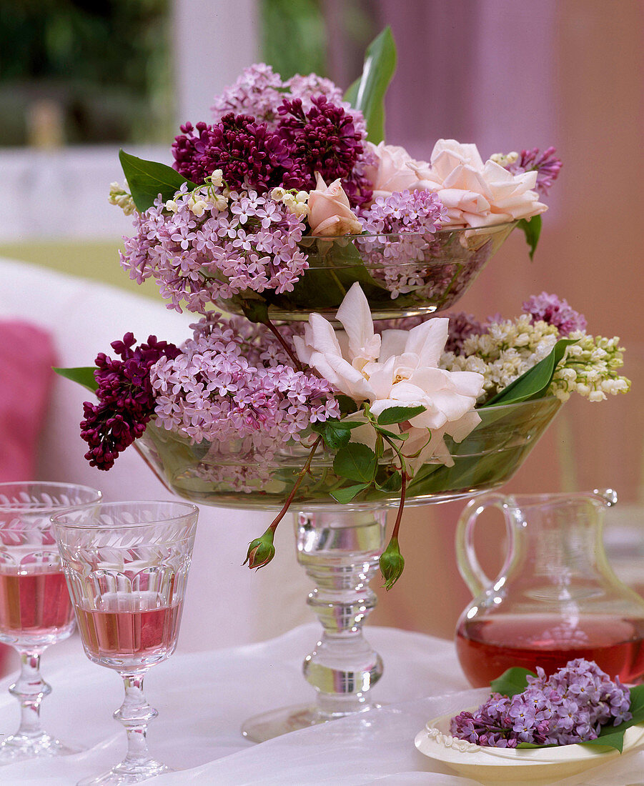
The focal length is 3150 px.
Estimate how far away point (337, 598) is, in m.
1.769
